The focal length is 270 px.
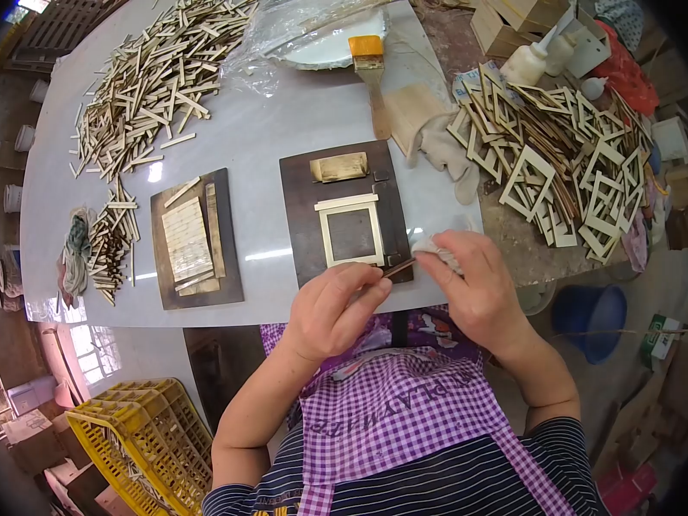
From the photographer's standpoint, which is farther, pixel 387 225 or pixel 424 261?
pixel 387 225

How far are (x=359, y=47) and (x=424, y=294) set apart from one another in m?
0.339

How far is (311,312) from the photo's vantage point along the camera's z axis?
224 millimetres

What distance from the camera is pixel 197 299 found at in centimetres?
35.0

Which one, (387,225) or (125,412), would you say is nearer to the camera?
(387,225)

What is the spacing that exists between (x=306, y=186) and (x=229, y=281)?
16.9cm

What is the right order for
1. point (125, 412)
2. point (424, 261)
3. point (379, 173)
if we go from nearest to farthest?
point (424, 261) < point (379, 173) < point (125, 412)

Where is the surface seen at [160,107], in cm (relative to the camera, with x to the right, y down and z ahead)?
(-31.7, -27.0, 32.3)

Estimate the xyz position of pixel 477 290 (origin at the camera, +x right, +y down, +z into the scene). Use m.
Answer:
(0.117, 0.028, 0.208)

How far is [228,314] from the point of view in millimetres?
356

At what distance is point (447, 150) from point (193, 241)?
37.4cm

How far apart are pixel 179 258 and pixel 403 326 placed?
375 millimetres

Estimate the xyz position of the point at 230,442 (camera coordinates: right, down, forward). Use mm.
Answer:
(-147, 244, 262)

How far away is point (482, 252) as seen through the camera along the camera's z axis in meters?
0.205

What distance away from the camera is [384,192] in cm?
32.1

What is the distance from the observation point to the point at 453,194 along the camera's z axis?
1.065ft

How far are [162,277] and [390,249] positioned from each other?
354 mm

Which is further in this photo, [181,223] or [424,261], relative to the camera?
[181,223]

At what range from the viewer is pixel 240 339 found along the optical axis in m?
1.025

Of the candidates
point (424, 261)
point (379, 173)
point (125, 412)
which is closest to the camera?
point (424, 261)

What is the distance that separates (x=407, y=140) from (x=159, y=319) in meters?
0.481

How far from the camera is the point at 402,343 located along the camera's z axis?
40.9 centimetres

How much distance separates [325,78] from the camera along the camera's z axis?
13.19 inches
